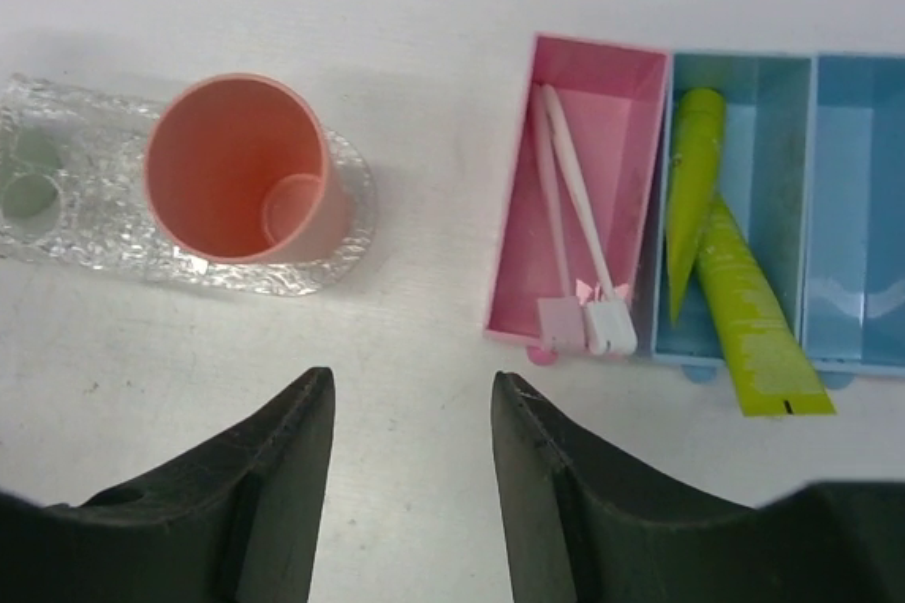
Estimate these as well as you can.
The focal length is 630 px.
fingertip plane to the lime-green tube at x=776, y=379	3.3 inches.
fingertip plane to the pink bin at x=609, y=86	10.5 inches.
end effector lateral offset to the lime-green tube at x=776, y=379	Right: 6.8 inches.
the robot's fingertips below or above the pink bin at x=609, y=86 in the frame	Below.
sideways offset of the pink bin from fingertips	Right: 4.6 inches.
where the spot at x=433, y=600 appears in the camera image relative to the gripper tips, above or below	Below.
